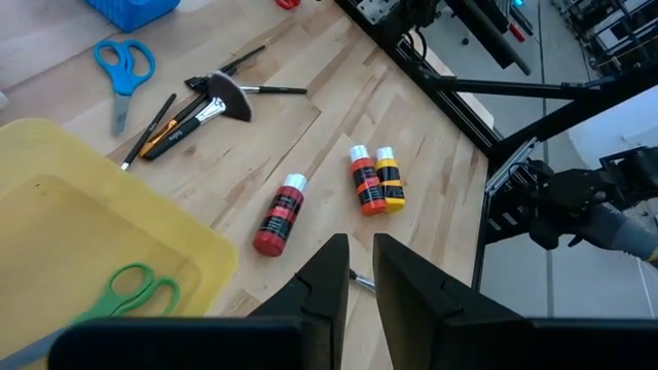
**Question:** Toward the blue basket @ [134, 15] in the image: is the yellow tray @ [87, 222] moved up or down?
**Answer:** Up.

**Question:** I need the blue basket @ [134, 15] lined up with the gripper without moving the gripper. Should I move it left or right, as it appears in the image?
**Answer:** Right.

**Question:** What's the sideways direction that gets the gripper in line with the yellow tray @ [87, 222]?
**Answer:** Left.

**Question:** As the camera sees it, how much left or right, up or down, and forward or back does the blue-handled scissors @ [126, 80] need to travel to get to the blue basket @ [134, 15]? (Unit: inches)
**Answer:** 0.1 inches to the right; 2.8 inches up; 0.3 inches forward.

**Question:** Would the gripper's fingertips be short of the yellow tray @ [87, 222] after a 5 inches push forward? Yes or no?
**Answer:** Yes.

